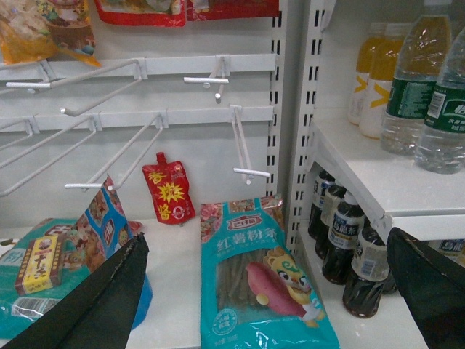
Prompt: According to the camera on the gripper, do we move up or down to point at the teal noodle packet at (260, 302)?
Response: Down.

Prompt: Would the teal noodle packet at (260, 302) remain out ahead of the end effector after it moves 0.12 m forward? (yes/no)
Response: Yes.

